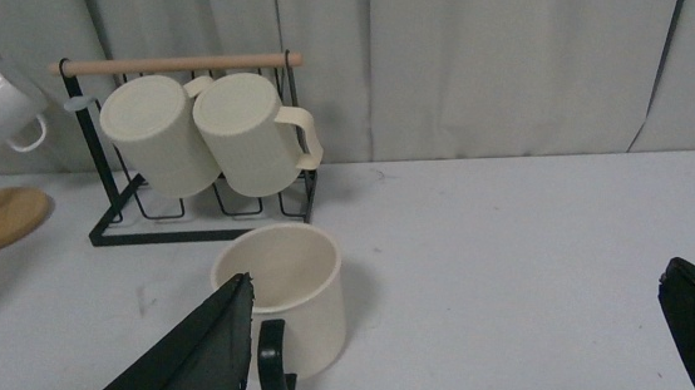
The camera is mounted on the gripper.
My fingers vs the white mug seen at (146, 117): how far apart, left to right?

22.2 cm to the left

If you want to line up with the cup seen at (290, 258), is it a left or a right move?

left

Quick check: fingertips to the white mug seen at (146, 117), along the approach axis, how far?

31.1 cm

